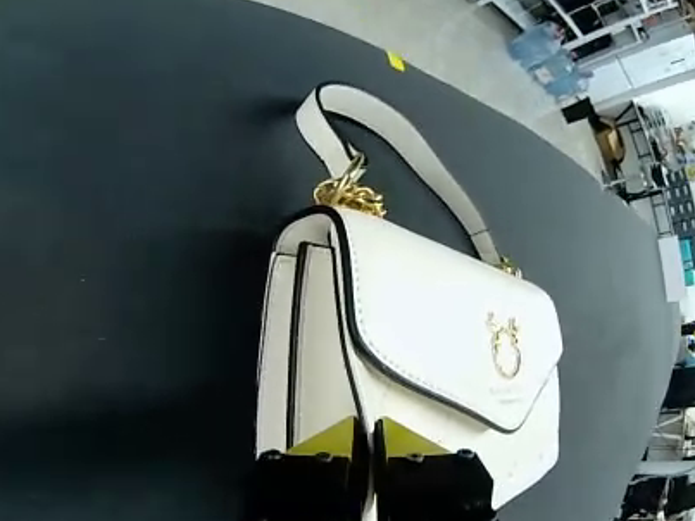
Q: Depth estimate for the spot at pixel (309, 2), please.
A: 141 cm
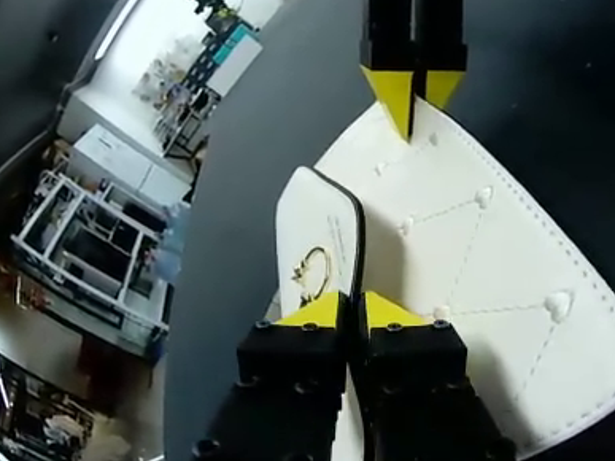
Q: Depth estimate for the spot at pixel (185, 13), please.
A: 450 cm
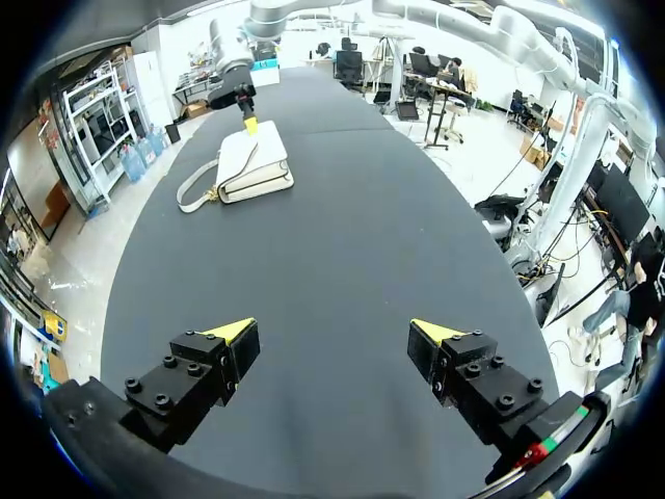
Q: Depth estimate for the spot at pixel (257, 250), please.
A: 30 cm
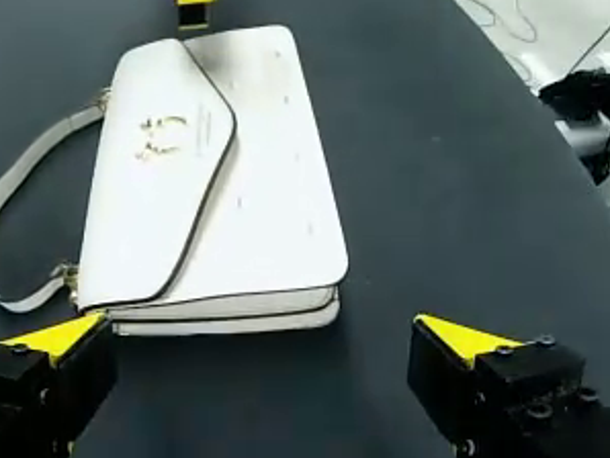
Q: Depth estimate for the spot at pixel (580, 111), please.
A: 99 cm
